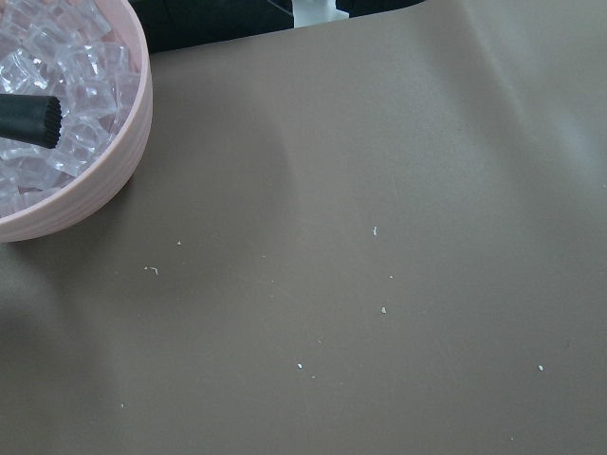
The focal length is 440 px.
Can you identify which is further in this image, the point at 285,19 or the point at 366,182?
the point at 285,19

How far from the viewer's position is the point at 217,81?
1.236ft

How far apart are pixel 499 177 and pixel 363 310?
0.156 m

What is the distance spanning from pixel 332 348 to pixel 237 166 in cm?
15.8

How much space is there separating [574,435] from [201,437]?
245 mm

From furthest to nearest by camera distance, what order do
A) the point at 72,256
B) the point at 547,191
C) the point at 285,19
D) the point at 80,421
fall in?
the point at 285,19 → the point at 547,191 → the point at 72,256 → the point at 80,421

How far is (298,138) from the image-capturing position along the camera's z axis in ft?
1.182

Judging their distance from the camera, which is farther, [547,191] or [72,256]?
[547,191]

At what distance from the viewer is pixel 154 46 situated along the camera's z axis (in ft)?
1.276

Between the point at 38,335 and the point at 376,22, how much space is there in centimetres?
37.6

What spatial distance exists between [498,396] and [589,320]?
0.090m

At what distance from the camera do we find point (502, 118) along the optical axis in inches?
14.65

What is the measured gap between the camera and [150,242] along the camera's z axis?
32.7 centimetres

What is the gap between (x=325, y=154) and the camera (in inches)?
14.02

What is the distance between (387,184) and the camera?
13.72 inches

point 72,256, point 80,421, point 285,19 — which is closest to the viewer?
point 80,421

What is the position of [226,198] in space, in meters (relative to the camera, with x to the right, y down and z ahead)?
(-0.060, -0.024, 0.341)

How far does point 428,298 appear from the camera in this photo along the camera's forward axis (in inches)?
12.54

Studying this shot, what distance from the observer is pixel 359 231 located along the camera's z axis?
0.334 metres

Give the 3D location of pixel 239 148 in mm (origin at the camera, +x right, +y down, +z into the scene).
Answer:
(-52, -66, 356)

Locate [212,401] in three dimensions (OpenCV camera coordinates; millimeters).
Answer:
(-60, 113, 292)

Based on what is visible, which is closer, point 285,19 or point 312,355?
point 312,355

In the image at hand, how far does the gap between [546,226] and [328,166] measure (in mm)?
175
